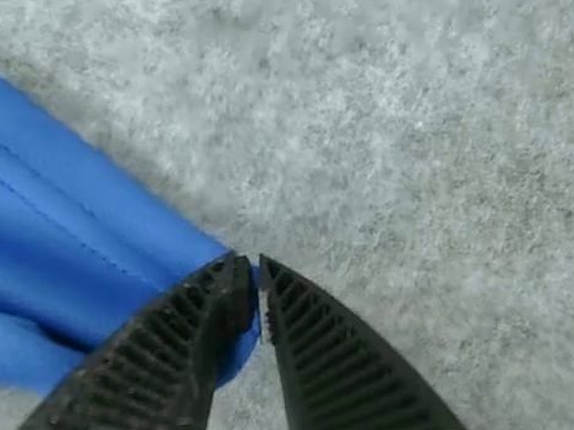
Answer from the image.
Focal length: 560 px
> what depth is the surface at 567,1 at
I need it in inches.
Approx. 5.8 inches
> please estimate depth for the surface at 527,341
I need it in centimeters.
Approx. 15.9 centimeters
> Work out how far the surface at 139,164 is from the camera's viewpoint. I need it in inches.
Approx. 5.3 inches
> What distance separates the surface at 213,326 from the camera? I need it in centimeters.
Approx. 11.3 centimeters
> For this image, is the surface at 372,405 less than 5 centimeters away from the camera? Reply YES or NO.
NO
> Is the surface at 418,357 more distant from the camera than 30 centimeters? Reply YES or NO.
NO
